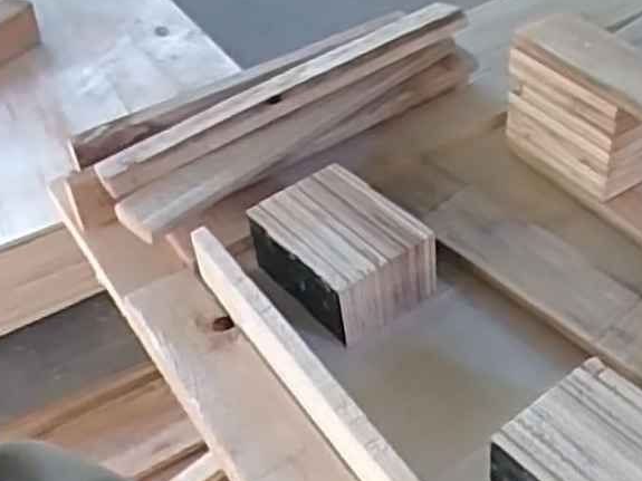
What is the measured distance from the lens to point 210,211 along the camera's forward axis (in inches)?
27.34

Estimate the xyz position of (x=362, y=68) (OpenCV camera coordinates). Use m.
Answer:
(0.036, -0.152, 0.755)

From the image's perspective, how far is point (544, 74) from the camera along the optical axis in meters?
0.703

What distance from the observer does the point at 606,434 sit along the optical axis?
48.8 centimetres

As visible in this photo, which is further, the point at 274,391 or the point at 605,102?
the point at 605,102

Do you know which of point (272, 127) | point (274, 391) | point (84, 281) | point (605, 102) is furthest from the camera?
point (84, 281)

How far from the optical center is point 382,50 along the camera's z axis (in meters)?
0.762

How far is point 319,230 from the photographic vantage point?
2.089 ft

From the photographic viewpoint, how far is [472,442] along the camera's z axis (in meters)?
0.557

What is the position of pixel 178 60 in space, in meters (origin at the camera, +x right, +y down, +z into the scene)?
(-0.262, -0.330, 1.584)

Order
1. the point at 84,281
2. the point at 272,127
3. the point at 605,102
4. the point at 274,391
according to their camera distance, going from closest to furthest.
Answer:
the point at 274,391 → the point at 605,102 → the point at 272,127 → the point at 84,281

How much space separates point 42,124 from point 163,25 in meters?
0.434

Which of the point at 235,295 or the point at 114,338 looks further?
the point at 114,338

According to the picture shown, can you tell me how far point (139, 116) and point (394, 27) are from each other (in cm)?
24.2

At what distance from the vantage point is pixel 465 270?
2.138 feet

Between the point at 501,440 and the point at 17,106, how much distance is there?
1264 mm

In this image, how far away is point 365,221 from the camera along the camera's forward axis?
2.087ft

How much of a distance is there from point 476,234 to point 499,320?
0.261ft

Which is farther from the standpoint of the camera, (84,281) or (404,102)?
(84,281)

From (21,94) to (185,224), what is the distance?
1024 millimetres

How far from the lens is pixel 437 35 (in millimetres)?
797

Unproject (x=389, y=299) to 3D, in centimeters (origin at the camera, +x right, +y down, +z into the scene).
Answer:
(5.0, 4.3, 62.9)

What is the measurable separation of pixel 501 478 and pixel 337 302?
0.544 ft
